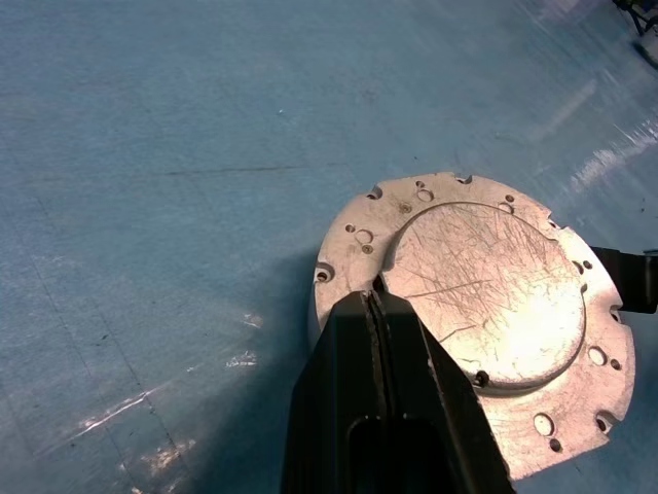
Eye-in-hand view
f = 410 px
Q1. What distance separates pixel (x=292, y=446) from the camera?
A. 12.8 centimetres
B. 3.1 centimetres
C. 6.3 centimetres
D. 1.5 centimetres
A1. C

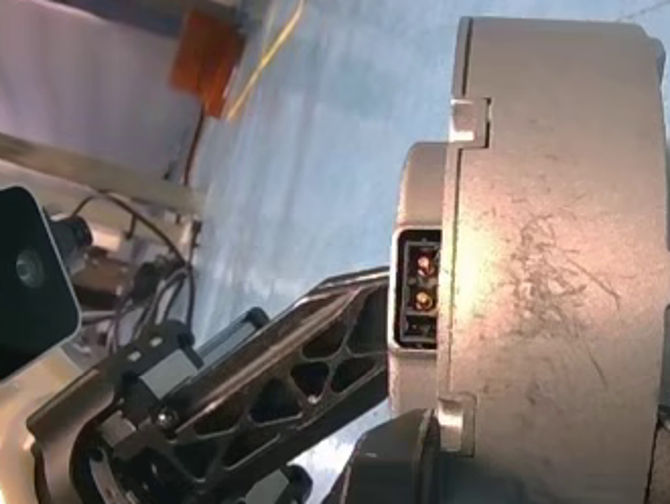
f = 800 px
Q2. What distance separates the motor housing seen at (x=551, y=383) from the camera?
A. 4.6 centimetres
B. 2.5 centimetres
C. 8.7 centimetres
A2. C

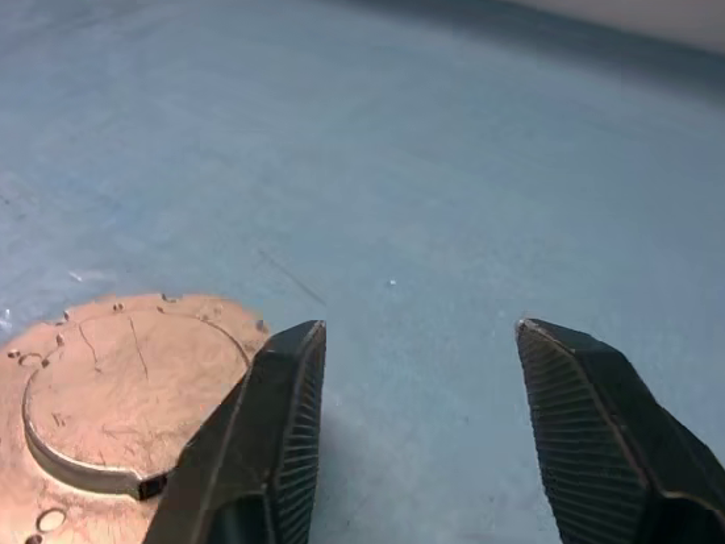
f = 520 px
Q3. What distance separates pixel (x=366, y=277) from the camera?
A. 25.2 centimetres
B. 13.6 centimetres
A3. A

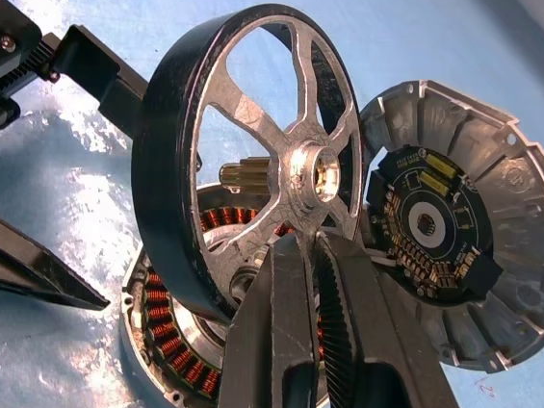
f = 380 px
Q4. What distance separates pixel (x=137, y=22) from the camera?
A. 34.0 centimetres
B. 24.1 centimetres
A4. B

